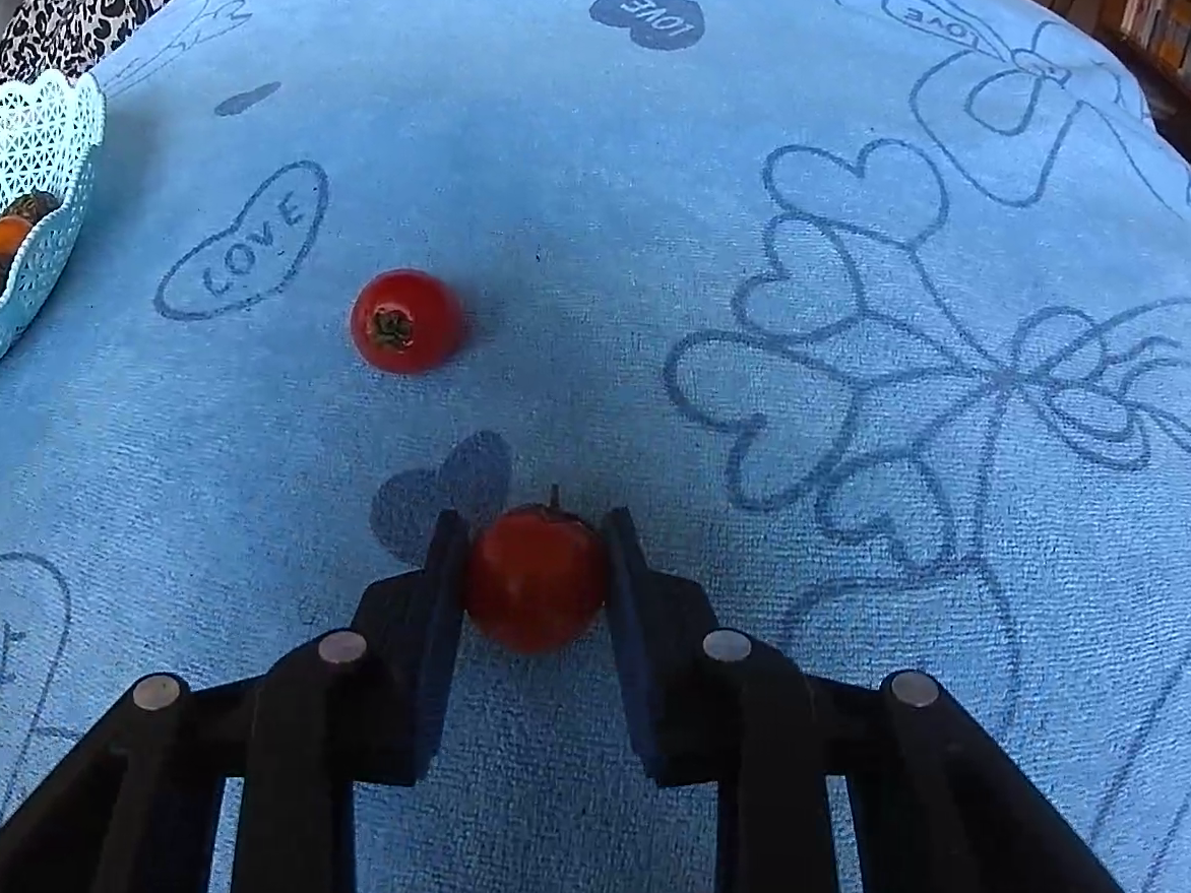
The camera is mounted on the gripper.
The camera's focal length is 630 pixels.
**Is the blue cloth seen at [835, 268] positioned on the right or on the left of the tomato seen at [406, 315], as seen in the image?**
right

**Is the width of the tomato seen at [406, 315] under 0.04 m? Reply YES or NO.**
YES

